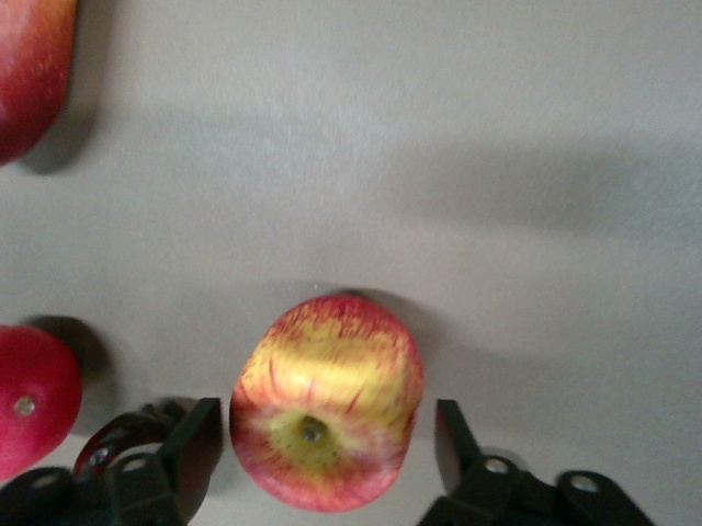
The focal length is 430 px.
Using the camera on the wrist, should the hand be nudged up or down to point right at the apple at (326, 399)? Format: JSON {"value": "up"}
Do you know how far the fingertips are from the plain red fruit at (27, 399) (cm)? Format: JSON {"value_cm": 14.1}
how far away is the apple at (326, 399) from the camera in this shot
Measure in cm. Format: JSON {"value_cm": 13.3}
